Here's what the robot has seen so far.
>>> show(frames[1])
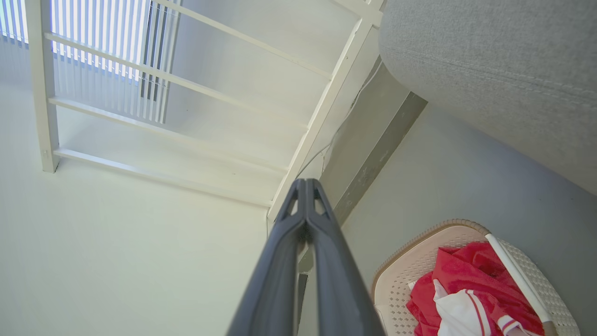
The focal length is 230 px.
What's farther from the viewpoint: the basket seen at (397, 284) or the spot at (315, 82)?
the spot at (315, 82)
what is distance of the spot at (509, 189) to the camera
0.408 meters
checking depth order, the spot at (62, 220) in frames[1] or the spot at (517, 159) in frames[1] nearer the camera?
the spot at (517, 159) in frames[1]
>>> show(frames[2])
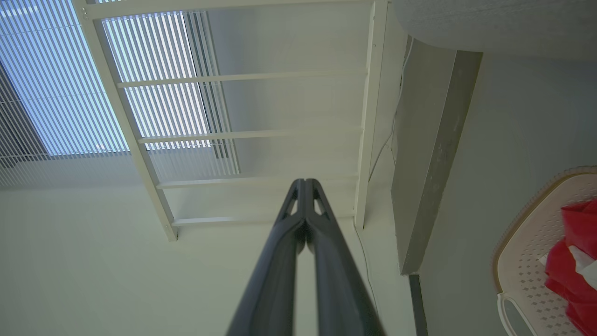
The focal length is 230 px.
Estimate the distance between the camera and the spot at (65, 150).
1.118 meters
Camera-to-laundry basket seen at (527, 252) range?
0.381 meters
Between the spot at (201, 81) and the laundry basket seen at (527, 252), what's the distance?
0.922 meters
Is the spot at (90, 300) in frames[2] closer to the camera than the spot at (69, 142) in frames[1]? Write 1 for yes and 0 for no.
0
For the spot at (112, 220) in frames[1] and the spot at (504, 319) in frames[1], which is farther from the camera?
the spot at (112, 220) in frames[1]
